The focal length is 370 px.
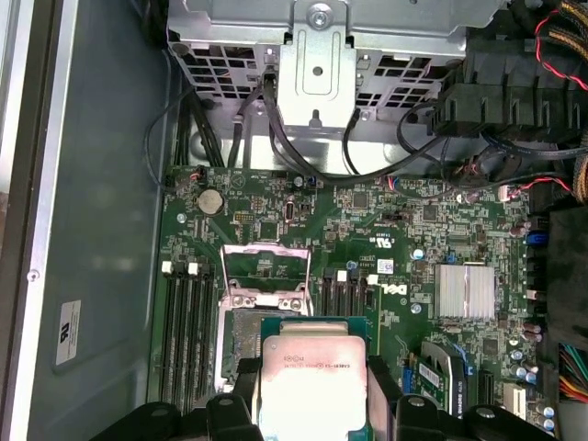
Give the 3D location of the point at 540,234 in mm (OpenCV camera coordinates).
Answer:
(200, 8, 290)

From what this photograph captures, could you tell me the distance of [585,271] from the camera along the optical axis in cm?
23.8

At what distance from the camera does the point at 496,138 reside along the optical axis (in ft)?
0.808

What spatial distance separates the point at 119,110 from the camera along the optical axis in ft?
0.726

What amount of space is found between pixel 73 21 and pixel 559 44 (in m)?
0.272

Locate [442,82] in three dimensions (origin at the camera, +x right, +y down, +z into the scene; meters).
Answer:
(0.110, -0.104, 0.266)

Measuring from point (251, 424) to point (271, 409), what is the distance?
2.26 inches

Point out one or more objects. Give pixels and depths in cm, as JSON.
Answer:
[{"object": "cpu cover", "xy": [265, 266], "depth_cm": 29.7}, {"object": "silver heatsink", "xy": [464, 289], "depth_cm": 28.6}]

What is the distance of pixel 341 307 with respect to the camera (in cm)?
29.0

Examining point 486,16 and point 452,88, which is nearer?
point 486,16

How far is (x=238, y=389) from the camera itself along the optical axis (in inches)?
4.74

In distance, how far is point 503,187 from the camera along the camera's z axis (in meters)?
0.300

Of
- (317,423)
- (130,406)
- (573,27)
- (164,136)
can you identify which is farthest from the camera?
(164,136)

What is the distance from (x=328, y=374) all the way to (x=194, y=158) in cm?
23.5

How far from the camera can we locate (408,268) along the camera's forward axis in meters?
0.297

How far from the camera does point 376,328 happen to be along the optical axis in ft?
0.953

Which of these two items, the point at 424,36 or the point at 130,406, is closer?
the point at 424,36

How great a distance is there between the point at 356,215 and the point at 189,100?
17.3 centimetres
